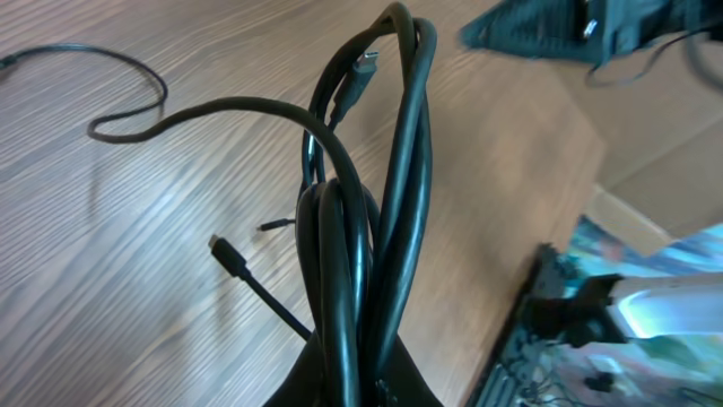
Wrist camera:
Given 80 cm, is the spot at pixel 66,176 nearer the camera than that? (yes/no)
Yes.

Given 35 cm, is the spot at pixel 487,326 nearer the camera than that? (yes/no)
No.

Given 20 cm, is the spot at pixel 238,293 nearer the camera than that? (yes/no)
No.

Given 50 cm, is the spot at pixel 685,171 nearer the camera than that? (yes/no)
No.

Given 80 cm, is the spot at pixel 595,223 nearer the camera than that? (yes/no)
No.

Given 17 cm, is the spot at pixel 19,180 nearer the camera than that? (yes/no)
No.

